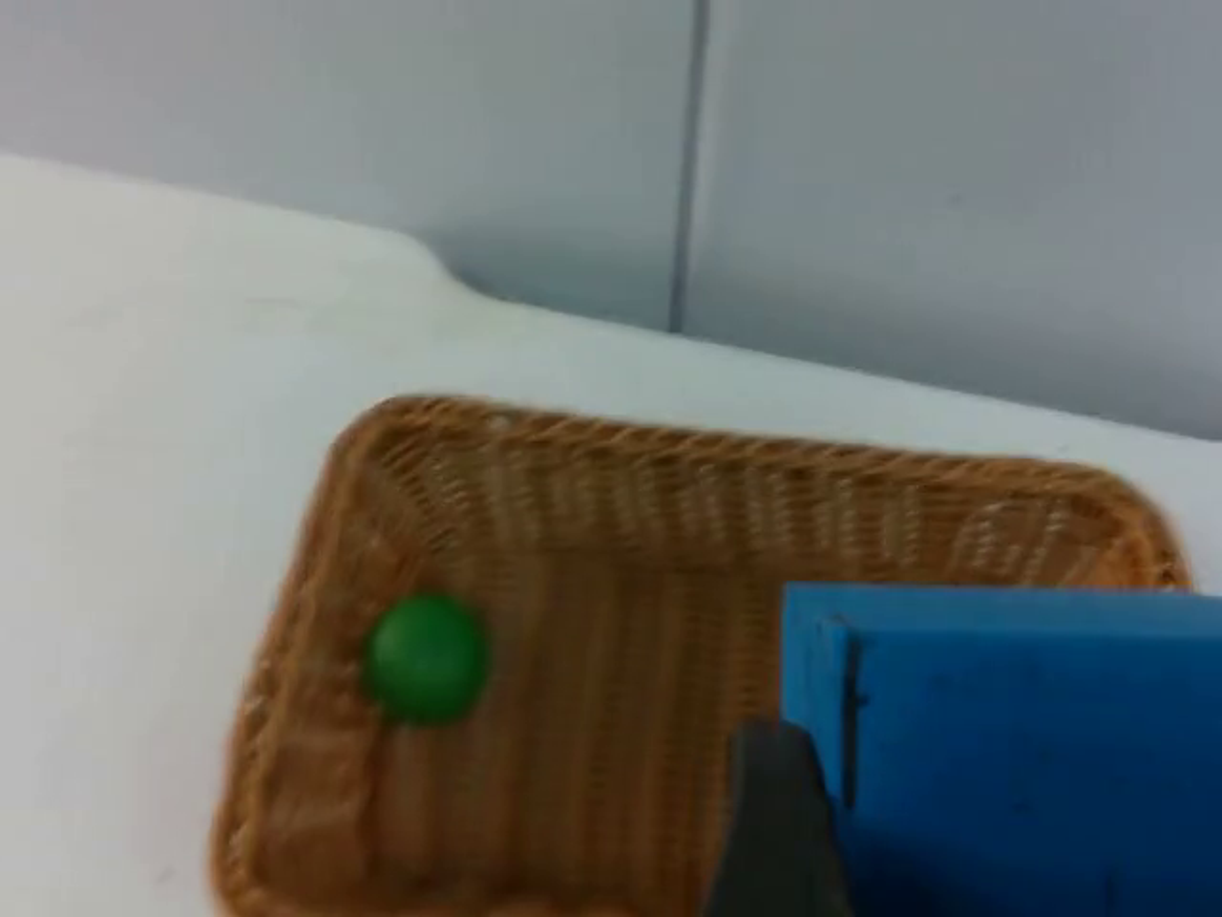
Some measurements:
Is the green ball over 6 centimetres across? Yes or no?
no
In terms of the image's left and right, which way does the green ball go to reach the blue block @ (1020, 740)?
right
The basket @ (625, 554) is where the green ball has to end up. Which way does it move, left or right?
right
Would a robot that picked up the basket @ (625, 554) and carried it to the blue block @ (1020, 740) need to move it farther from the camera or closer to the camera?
closer
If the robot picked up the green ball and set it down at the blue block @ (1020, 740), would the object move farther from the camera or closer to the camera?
closer
